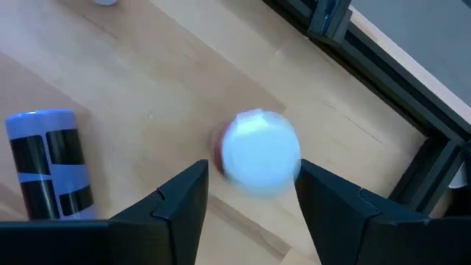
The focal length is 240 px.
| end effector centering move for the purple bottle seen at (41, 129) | 0.12 m left; 0.01 m up. |
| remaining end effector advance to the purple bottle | 0.03 m. |
